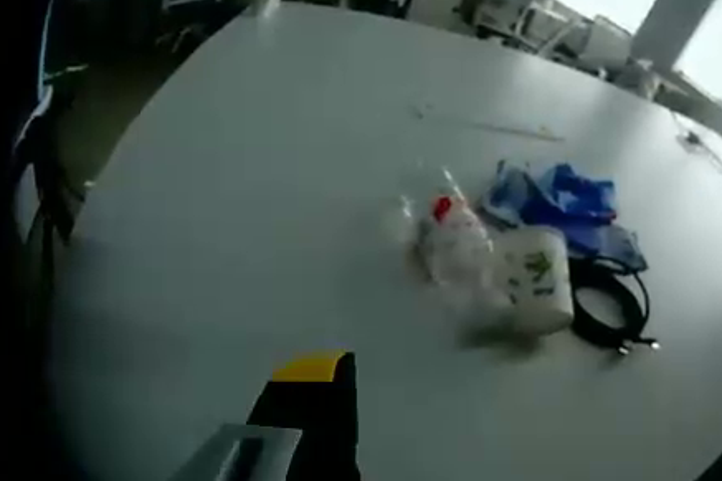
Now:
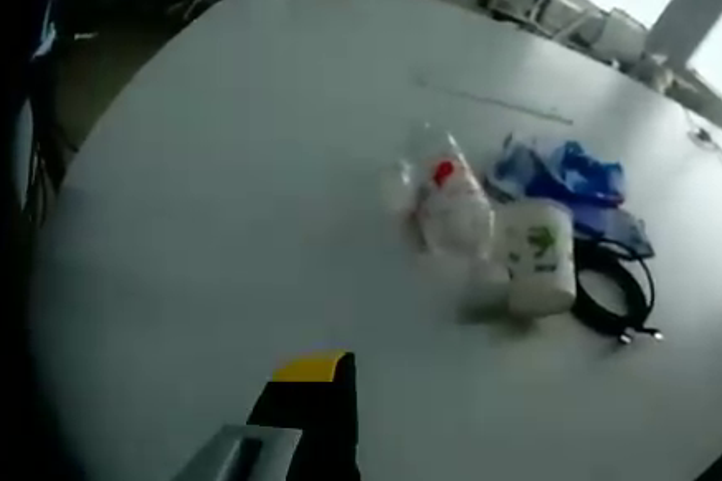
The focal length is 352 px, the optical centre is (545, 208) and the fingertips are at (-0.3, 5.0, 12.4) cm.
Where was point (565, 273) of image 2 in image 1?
[563, 294]
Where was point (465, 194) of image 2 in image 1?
[464, 226]
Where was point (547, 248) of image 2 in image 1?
[544, 273]
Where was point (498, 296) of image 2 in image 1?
[500, 319]
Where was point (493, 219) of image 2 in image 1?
[492, 247]
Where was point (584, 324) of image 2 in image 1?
[583, 339]
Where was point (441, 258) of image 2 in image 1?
[447, 289]
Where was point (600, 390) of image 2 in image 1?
[601, 400]
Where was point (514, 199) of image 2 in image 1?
[512, 226]
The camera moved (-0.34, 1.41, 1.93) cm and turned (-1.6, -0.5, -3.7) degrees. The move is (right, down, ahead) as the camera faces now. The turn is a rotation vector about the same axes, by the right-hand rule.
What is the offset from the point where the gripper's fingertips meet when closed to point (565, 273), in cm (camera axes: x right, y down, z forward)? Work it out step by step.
In image 1: (563, 294)
Lens distortion: too large to triangulate
Estimated depth: about 26.4 cm
Right of the camera = (x - centre x) * depth / focal length = (565 - 545) * 26.4 / 352 = 1.5 cm
Down from the camera = (y - centre y) * depth / focal length = (273 - 208) * 26.4 / 352 = 4.9 cm
Offset = (right, down, depth) - fingertips = (1.5, 4.9, 26.4) - (-0.3, 5.0, 12.4) = (1.8, -0.1, 14.0) cm
Between the fingers? no
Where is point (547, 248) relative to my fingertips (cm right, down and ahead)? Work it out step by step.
In image 1: (544, 273)
Lens distortion: small
With the camera's turn undone = (544, 273) rotated by (1.6, 0.5, 3.7) degrees = (543, 263)
Shift in y = 263 - 248 = 15 px
Pixels from centre = 263 - 208 = 55 px
Depth = (focal length * move down - pixels from centre * move ahead) / shift = (352 * 1.41 - 55 * 1.93) / 15 = (496.32 - 106.15) / 15 = 390.17 / 15 = 26.0 cm
Right of the camera = (x - centre x) * depth / focal length = (547 - 545) * 26.0 / 352 = 0.1 cm
Down from the camera = (y - centre y) * depth / focal length = (248 - 208) * 26.0 / 352 = 3.0 cm
Offset = (right, down, depth) - fingertips = (0.1, 3.0, 26.0) - (-0.3, 5.0, 12.4) = (0.4, -2.0, 13.6) cm
Between the fingers? no
